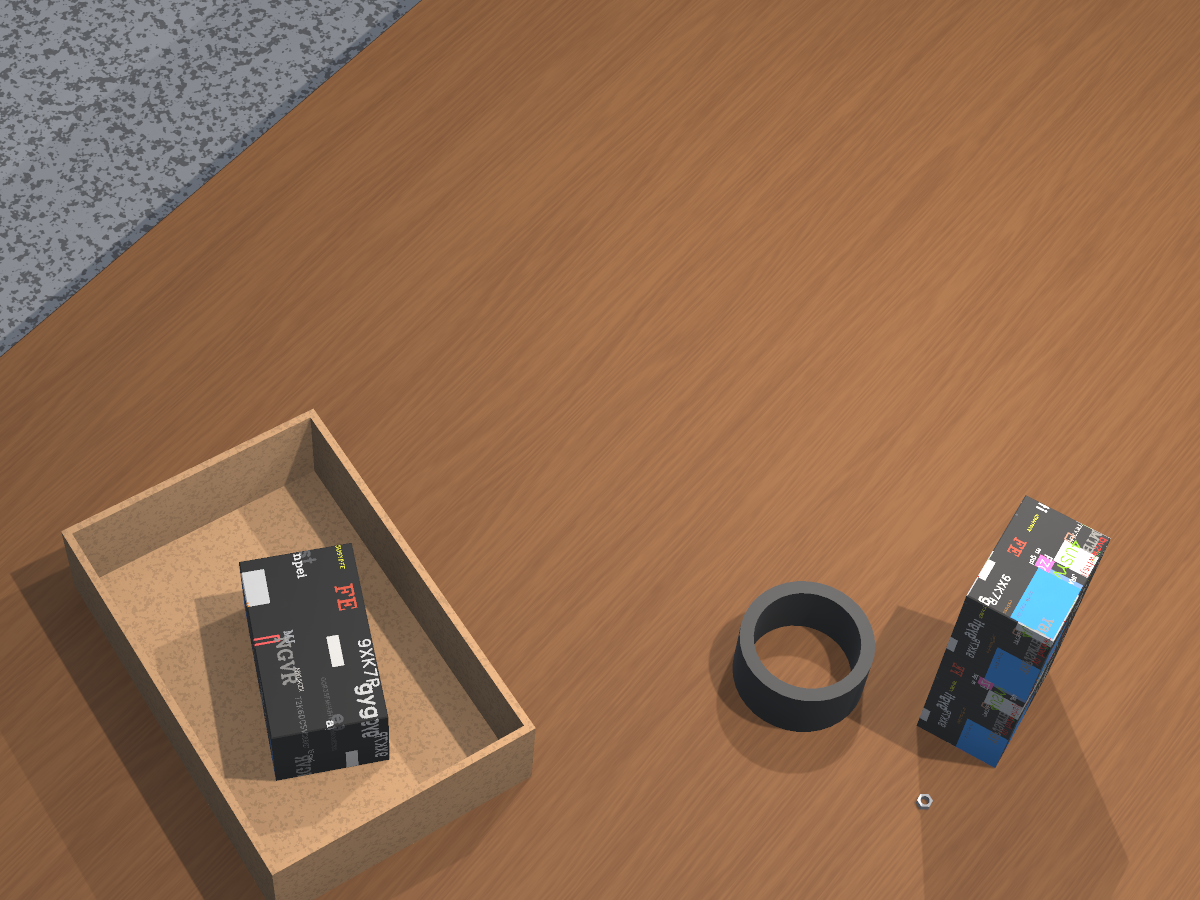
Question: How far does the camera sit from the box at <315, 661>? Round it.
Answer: about 5 feet

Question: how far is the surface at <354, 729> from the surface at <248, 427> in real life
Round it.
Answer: about 1 foot

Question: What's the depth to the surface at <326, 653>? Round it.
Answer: about 5 feet

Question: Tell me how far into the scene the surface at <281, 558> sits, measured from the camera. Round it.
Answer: about 5 feet

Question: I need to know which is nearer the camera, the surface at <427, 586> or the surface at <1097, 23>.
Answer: the surface at <427, 586>

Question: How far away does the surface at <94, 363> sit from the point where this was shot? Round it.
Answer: about 6 feet

